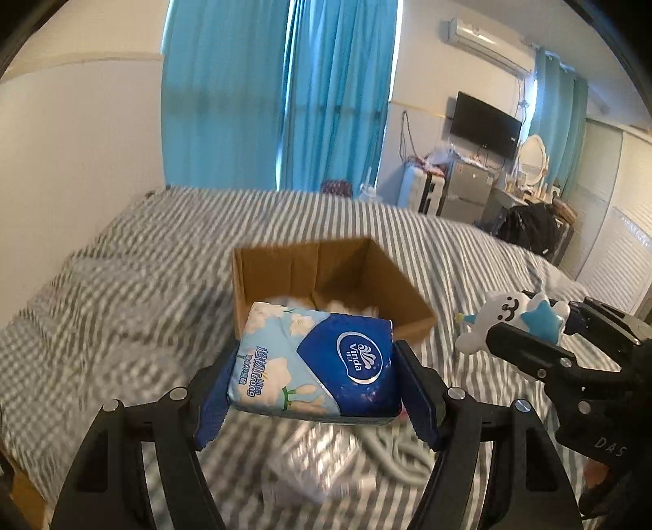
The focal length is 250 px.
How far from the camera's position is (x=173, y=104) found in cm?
62.6

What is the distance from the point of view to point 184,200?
0.597 metres

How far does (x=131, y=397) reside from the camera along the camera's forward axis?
183 mm

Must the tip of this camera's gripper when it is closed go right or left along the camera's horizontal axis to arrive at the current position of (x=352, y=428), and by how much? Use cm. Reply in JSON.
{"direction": "right", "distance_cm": 3.8}

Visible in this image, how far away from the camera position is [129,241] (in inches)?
16.59

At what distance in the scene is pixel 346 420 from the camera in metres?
0.087

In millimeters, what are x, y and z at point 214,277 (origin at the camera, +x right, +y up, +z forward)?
(-165, 3, 386)

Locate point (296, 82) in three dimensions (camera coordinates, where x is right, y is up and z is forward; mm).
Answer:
(-170, 1632, 1617)

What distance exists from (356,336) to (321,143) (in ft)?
7.255

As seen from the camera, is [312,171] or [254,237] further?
[312,171]

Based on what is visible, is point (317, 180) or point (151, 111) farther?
point (317, 180)

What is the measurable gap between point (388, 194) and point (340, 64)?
1.250 meters

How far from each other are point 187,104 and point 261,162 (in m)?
0.968

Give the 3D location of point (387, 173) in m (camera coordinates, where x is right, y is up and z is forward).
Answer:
(0.606, 0.906, 1.952)

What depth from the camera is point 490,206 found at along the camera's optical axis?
1.678 metres

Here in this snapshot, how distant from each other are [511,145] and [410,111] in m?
0.966

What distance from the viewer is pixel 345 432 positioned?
0.225m

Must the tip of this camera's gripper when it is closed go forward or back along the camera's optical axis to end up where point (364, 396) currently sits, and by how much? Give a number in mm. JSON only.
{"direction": "back", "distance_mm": 44}

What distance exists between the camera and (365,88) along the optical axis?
5.299ft

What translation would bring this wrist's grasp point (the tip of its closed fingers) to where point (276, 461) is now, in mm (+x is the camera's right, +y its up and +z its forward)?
(-38, -136, 57)

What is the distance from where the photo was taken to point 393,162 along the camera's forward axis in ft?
6.184

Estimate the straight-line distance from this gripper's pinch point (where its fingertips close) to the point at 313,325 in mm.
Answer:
30

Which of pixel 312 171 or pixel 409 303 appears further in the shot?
pixel 312 171

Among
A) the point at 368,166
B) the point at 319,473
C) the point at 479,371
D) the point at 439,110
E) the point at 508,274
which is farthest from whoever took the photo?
the point at 368,166

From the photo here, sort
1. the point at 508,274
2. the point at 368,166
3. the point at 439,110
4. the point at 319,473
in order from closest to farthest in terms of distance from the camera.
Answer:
the point at 319,473
the point at 508,274
the point at 439,110
the point at 368,166

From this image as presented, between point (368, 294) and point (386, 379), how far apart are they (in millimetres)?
302

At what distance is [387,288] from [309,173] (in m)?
2.038
